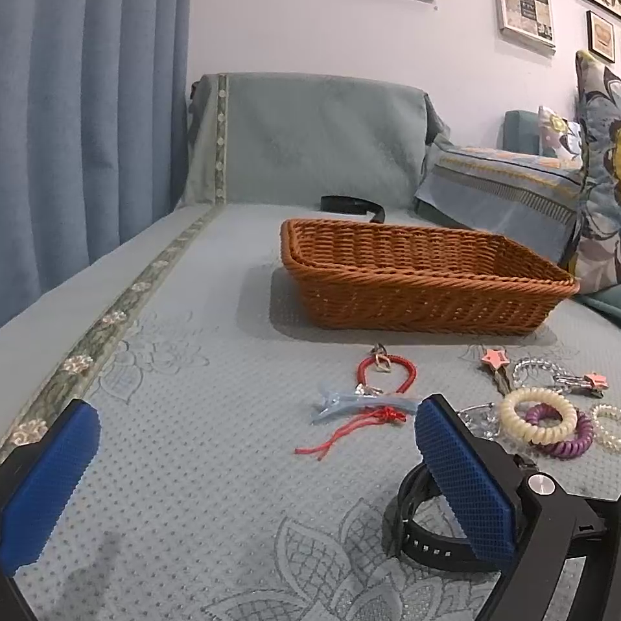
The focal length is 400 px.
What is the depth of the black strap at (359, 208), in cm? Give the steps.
Real size: about 18.9 cm
Edges: (321, 200), (384, 214)
Apparent size = sqrt((384 - 321)^2 + (214 - 200)^2) = 65 px
Depth = focal length * real size / apparent size = 400 * 18.9 / 65 = 116.3 cm
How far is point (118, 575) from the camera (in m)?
0.128
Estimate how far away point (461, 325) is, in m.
0.328
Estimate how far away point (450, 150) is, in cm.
108.9
